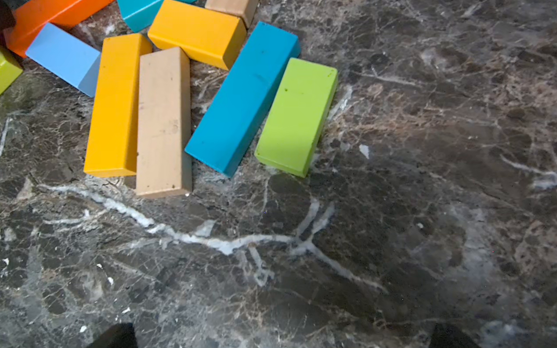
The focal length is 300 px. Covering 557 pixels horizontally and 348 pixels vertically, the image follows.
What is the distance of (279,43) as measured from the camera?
0.180 meters

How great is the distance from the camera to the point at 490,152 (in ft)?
0.518

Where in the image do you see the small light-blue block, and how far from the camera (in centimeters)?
(64, 59), 21.0 centimeters

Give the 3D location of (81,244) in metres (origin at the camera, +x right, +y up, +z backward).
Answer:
(-0.126, -0.042, -0.191)

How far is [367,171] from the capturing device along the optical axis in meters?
0.168

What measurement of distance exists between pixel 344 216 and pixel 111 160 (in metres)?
0.144

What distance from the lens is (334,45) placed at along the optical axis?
18.9 cm

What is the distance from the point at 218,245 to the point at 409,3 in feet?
0.603

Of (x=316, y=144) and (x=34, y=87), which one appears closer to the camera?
(x=316, y=144)

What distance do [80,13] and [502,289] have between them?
0.322 meters

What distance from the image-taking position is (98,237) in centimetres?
19.0

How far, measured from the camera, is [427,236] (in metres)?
0.155

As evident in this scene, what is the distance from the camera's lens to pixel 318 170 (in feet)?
0.568

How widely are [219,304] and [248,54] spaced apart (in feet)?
0.455

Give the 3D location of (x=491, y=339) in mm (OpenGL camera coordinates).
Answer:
(100, -73, -140)

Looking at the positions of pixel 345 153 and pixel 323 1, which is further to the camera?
pixel 323 1

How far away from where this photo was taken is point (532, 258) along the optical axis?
0.144 metres

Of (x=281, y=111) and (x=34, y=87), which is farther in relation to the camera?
(x=34, y=87)
